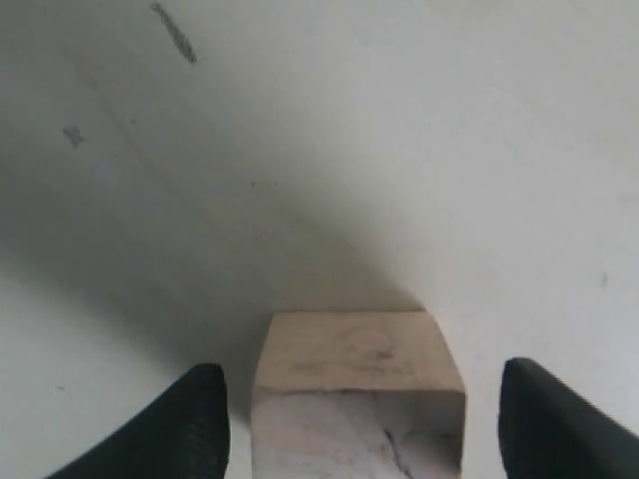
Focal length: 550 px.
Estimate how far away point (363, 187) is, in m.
0.131
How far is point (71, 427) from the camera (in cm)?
14.5
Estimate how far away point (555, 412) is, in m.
0.093
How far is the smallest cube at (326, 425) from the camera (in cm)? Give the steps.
Actual size ≈ 4.0 cm
Endpoints: (251, 425), (465, 425)
Size in pixels = 465 - 251 = 214 px
Distance = focal length · actual size / size in pixels = 550 · 4.0 / 214 = 10.3 cm
